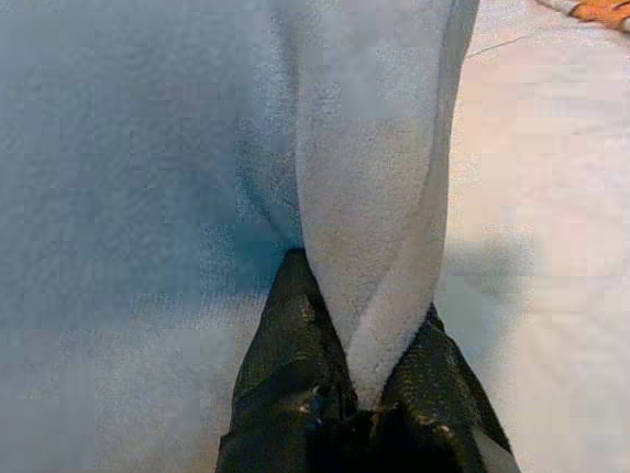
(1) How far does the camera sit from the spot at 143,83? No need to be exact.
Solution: around 0.08 m
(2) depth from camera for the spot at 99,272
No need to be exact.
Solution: around 0.09 m
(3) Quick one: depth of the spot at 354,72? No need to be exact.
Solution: around 0.07 m
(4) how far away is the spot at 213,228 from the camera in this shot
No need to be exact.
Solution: around 0.09 m
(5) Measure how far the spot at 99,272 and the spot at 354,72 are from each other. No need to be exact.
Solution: around 0.06 m
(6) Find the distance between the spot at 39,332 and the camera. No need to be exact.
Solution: around 0.09 m
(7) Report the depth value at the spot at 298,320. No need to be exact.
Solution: around 0.07 m
